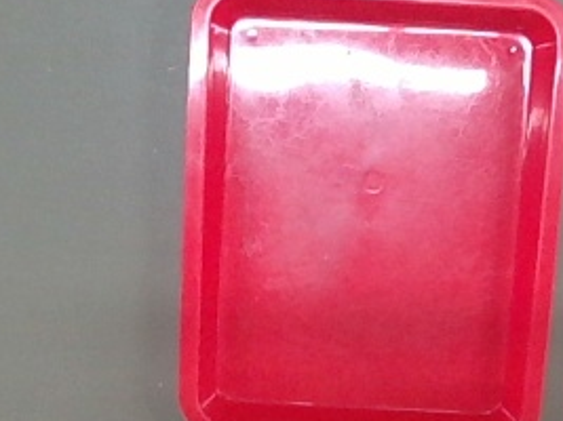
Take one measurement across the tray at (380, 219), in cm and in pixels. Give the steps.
Real size ≈ 26.3 cm
Edge pixels: (184, 204), (558, 227)
Apparent size = √((558 − 184)² + (227 − 204)²) = 375 px
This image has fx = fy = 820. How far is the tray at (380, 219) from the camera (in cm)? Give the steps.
Distance = focal length × real size ÷ apparent size = 820 × 26.3 ÷ 375 = 57.5 cm
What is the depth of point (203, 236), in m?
0.582
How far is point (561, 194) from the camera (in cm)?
56.9
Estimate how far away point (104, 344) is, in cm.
62.2
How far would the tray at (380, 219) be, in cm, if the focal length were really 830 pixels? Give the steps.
Distance = focal length × real size ÷ apparent size = 830 × 26.3 ÷ 375 = 58.2 cm
